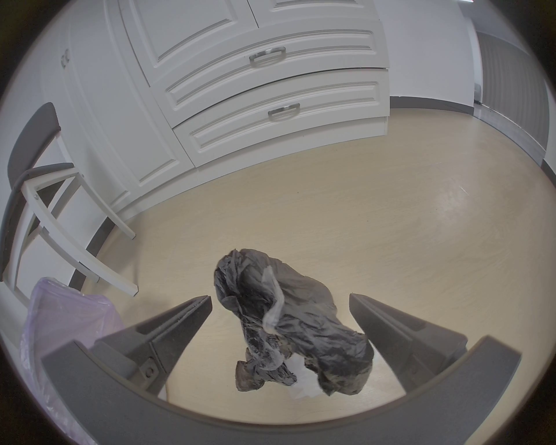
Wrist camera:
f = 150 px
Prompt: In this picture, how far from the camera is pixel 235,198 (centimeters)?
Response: about 44.8 centimeters

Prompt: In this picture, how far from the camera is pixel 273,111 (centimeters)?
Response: about 42.4 centimeters

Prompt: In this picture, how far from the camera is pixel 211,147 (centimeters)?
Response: about 50.2 centimeters

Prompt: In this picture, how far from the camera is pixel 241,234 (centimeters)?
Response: about 33.4 centimeters

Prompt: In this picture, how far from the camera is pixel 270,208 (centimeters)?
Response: about 36.5 centimeters

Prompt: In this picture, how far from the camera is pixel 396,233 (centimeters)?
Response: about 22.4 centimeters

